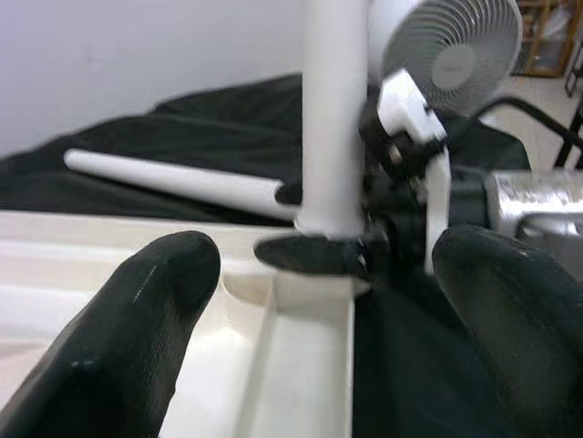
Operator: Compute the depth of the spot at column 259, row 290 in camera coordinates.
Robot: 254 mm
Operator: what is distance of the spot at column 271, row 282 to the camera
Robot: 251 mm
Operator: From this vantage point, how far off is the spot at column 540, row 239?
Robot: 188 mm
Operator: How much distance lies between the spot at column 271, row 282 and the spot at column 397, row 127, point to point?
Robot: 131 mm
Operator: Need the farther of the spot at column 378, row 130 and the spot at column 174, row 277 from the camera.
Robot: The spot at column 378, row 130
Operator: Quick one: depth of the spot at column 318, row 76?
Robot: 215 mm
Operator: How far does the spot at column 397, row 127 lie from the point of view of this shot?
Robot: 181 mm
